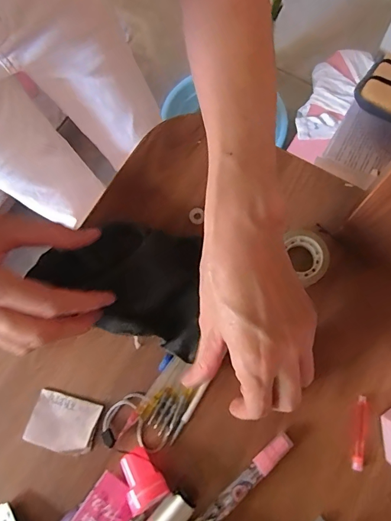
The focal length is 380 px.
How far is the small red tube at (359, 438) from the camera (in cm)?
29.1
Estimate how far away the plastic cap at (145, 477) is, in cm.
27.0
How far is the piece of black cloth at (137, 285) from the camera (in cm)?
30.2
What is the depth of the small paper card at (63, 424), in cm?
28.7
